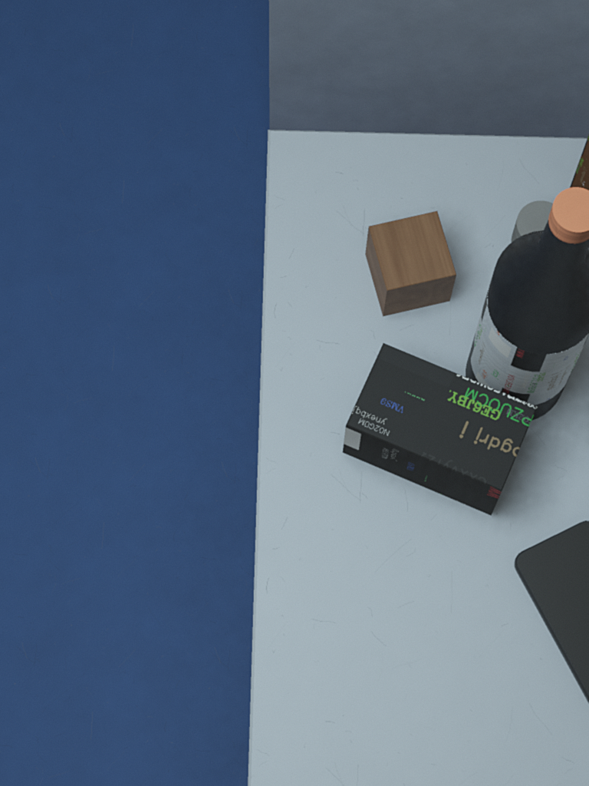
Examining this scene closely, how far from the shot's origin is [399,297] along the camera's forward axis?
1.37 meters

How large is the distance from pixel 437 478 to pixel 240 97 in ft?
3.65

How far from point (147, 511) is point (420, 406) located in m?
0.89

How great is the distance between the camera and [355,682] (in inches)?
51.55

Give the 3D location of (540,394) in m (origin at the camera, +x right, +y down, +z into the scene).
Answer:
(0.178, 0.001, 1.315)

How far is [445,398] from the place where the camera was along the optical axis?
51.52 inches

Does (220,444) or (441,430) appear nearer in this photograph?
(441,430)

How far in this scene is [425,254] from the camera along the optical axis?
1361mm

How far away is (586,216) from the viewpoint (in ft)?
3.61

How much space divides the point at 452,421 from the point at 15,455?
97.8 cm

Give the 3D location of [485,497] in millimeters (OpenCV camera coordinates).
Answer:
(139, 75, 1315)

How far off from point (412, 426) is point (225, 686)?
0.86 meters

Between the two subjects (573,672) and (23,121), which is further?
(23,121)

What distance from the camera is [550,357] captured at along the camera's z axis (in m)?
1.24

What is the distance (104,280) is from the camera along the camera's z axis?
224.6 cm

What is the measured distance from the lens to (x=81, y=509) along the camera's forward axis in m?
2.15

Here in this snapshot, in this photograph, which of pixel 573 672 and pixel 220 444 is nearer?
pixel 573 672
